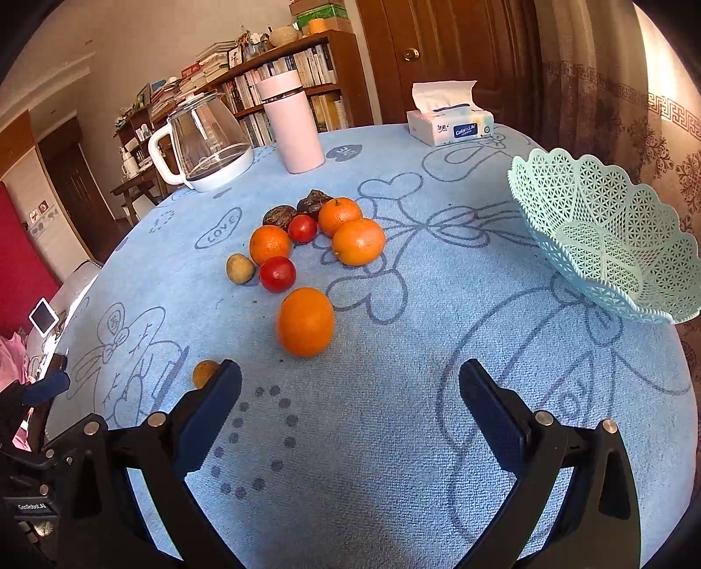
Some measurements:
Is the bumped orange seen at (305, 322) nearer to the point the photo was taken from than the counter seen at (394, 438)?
no
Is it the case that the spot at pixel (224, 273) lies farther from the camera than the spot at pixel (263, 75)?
no
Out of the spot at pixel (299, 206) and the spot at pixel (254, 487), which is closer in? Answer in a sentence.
Between the spot at pixel (299, 206) and the spot at pixel (254, 487), the lens is nearest to the spot at pixel (254, 487).
